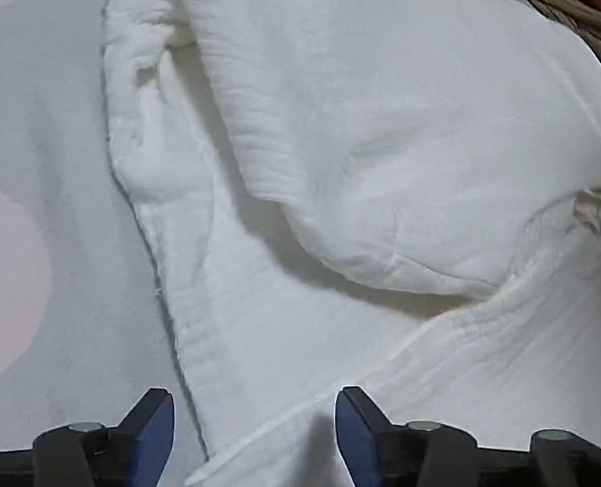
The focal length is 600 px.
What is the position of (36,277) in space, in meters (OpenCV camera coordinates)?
(-0.078, 0.010, 0.163)

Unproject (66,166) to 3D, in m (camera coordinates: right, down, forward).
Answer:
(-0.078, -0.026, 0.188)

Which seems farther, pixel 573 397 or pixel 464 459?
pixel 573 397

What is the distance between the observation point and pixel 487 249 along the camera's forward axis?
0.775 feet

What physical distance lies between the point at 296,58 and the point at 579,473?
0.186 metres

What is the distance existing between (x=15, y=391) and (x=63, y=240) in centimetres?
5.1

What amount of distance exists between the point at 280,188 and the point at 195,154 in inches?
1.51

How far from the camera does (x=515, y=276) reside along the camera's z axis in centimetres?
25.2

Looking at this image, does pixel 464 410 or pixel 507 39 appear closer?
pixel 464 410

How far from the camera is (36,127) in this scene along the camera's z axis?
0.622 feet

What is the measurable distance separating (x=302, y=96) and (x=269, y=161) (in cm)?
3.7

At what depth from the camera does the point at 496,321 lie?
238 millimetres

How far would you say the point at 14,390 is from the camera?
144mm

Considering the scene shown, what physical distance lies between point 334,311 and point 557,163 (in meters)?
0.178

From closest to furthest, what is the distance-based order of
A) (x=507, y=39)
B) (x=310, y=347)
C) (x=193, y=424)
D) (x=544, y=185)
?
(x=193, y=424), (x=310, y=347), (x=544, y=185), (x=507, y=39)

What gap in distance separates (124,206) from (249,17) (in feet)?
0.293

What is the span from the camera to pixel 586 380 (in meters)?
0.258

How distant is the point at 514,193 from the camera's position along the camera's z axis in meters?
0.269

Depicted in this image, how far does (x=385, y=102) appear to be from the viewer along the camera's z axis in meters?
0.251

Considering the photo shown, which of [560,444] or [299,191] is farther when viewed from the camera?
[299,191]

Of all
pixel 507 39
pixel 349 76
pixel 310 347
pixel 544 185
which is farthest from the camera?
pixel 507 39

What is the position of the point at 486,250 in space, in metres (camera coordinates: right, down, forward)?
(0.076, 0.003, 0.236)

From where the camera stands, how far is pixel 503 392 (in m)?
0.227
